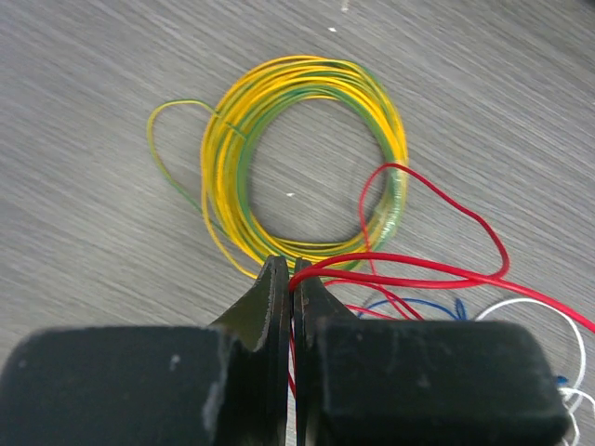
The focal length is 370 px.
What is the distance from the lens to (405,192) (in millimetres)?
218

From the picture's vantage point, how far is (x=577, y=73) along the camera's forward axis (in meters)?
0.233

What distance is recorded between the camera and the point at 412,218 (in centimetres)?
23.0

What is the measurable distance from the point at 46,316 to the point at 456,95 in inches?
11.15

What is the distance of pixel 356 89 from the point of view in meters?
0.207

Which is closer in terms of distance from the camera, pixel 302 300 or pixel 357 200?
pixel 302 300

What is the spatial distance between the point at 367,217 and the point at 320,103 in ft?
0.247

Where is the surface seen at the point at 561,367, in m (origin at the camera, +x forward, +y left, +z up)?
(0.248, -0.180, -0.098)

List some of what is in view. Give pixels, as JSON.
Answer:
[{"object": "red cable", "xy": [423, 269]}, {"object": "yellow-green wire ring", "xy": [307, 153]}]

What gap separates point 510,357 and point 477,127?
23.0cm

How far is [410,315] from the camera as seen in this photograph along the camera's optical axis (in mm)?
236

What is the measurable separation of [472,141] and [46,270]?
27.1 cm

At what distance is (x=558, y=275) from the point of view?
243mm

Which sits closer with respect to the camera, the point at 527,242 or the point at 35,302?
the point at 35,302

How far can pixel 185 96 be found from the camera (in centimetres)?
21.1

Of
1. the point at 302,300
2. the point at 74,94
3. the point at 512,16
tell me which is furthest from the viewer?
the point at 512,16

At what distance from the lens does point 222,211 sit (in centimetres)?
20.5

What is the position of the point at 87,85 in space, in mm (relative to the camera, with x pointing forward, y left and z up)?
(206, 120, 80)
